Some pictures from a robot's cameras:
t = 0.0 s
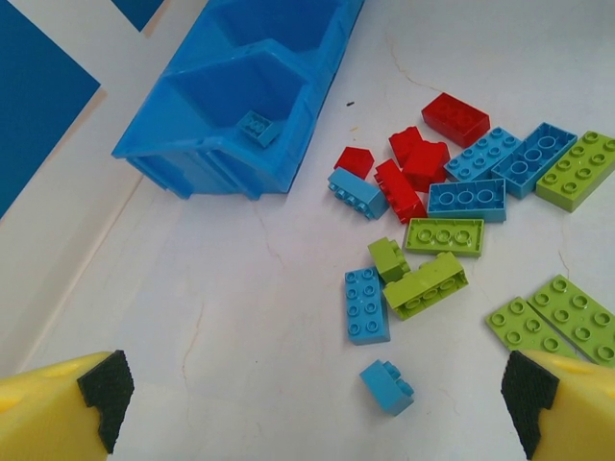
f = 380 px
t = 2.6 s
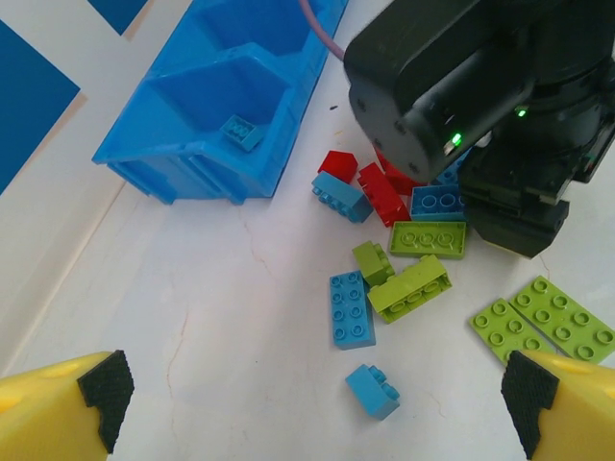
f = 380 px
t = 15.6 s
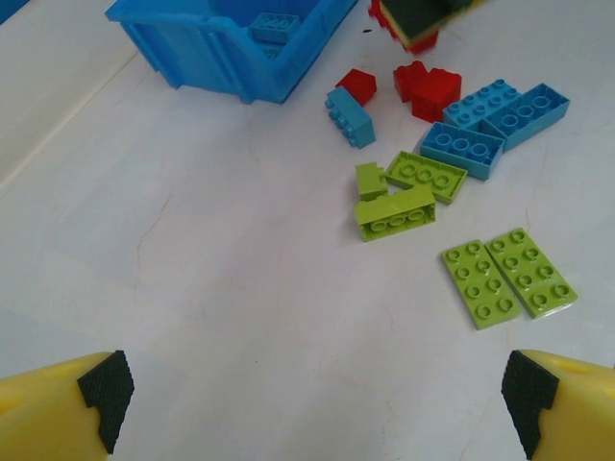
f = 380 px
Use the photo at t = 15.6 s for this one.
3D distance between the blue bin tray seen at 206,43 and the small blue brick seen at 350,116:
17.4 cm
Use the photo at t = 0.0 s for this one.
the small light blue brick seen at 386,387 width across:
2.6 cm
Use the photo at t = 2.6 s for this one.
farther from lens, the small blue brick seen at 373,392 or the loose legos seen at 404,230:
The loose legos
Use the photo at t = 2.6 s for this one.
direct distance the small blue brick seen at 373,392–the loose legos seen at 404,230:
14.5 cm
